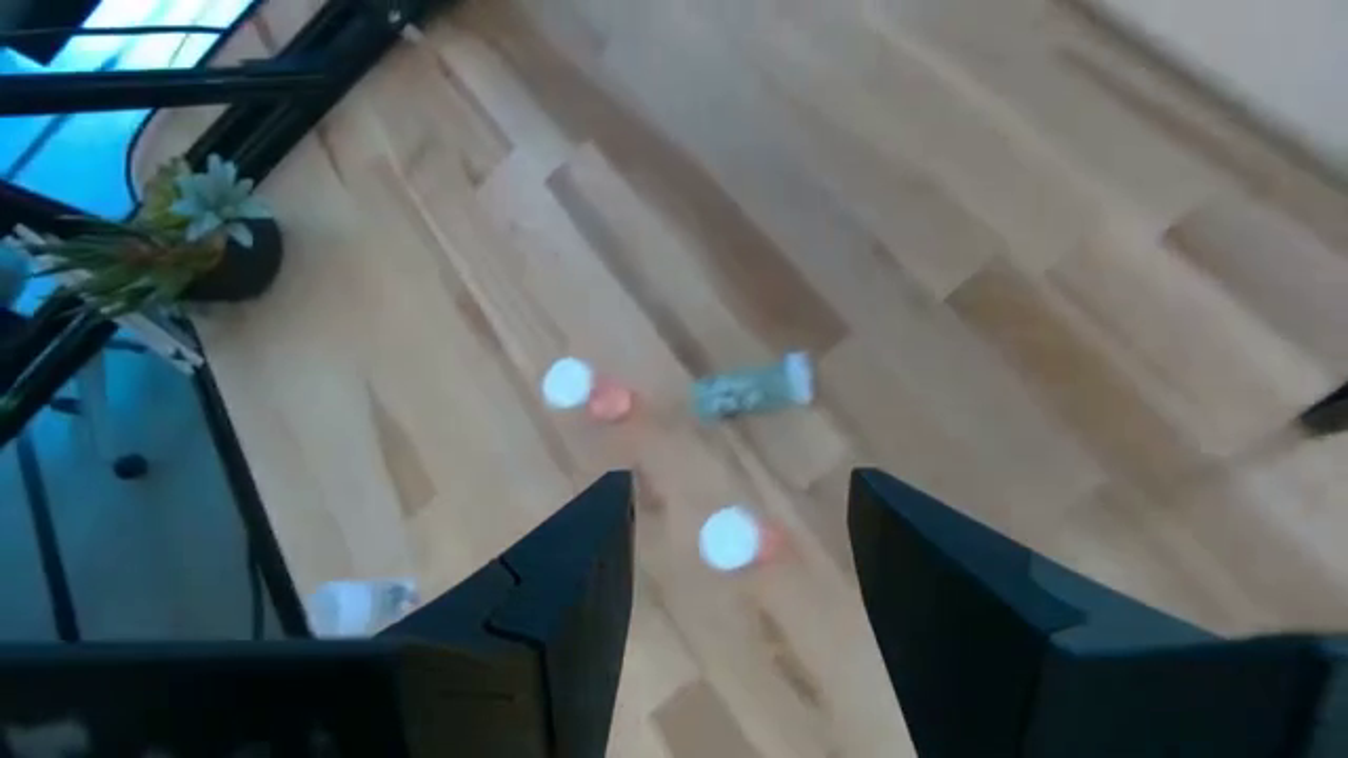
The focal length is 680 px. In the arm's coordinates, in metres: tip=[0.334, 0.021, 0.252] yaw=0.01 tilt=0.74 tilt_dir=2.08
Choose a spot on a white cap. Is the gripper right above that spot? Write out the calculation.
White cap: at (727, 537)
Spot straight below the gripper: (918, 547)
Error right in the image ≈ -0.077 m
Error up in the image ≈ 0.004 m
Image right, in the arm's axes = (cos(yaw), sin(yaw)) = (cos(0.01), sin(0.01)) = (1.000, 0.010)
Image up, in the arm's axes = (-sin(yaw), cos(yaw)) = (-0.010, 1.000)
Move = error right × image right + error up × image up = -0.077 × (1.000, 0.010) + 0.004 × (-0.010, 1.000) = (-0.077, 0.003) m
Target = tip + move = (0.334, 0.021) + (-0.077, 0.003) = (0.257, 0.024) m
Distance to move = √((-0.077)² + 0.003²) = 0.077 m
Lined up (within 0.02 m)? 0.077 ≥ 0.02, so no
